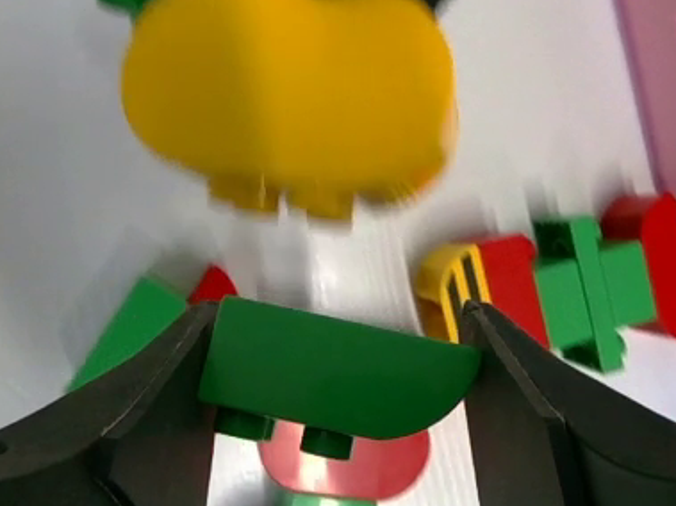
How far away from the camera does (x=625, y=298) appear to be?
10.77 inches

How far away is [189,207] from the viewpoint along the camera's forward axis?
0.269 m

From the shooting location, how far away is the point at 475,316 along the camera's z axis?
0.438 ft

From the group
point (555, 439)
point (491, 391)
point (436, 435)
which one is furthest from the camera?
point (436, 435)

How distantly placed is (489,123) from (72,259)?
0.572 ft

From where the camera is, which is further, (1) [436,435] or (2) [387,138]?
(1) [436,435]

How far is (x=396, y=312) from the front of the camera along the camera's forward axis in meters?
0.287

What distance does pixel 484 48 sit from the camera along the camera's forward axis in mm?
291

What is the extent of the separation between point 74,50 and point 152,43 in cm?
15.4

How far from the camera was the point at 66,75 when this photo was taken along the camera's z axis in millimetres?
259

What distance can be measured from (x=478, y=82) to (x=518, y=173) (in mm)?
42

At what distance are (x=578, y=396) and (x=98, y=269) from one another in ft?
0.689

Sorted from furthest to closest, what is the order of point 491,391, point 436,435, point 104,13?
point 436,435
point 104,13
point 491,391

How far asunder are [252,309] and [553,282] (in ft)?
0.569

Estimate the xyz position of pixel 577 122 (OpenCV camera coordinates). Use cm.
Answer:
(10.4, -5.7, 30.0)

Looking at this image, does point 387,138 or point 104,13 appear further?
point 104,13

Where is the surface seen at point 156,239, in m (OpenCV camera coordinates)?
(-0.069, -0.005, 0.268)

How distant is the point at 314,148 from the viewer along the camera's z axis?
122 mm

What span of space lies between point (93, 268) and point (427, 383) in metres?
0.179

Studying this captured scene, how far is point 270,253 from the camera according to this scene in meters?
0.276

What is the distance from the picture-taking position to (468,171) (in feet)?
0.955

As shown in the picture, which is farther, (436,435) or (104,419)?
(436,435)

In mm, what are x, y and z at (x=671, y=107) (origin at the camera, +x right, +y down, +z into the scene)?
(140, -61, 287)
